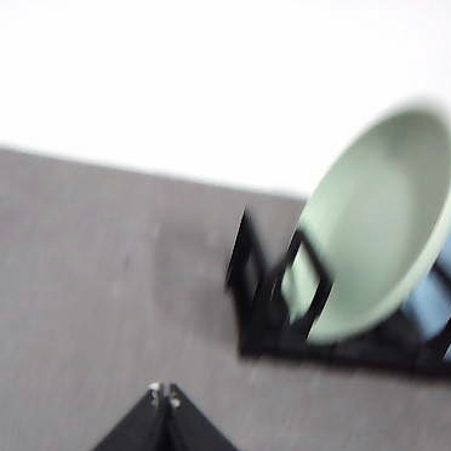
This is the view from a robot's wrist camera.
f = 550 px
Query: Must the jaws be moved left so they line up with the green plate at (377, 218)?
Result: No
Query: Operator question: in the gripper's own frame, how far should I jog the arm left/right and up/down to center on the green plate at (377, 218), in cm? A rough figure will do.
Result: Right 18 cm and down 4 cm
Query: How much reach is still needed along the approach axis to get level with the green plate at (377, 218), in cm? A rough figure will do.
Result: 35 cm
